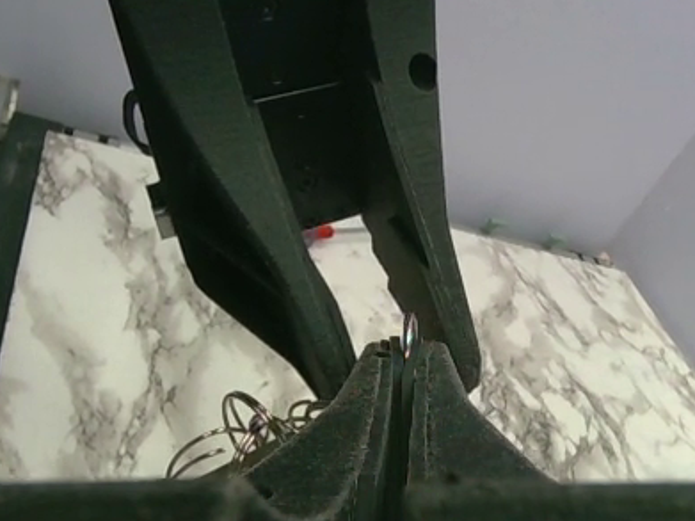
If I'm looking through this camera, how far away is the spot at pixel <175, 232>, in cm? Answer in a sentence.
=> The spot at pixel <175, 232> appears at a camera distance of 20.5 cm.
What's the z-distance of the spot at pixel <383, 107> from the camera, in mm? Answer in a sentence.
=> The camera sees the spot at pixel <383, 107> at a depth of 175 mm.
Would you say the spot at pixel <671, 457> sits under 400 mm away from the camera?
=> no
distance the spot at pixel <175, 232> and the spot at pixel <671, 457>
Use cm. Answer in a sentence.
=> The spot at pixel <175, 232> and the spot at pixel <671, 457> are 59.2 cm apart.
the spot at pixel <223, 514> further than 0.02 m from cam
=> yes
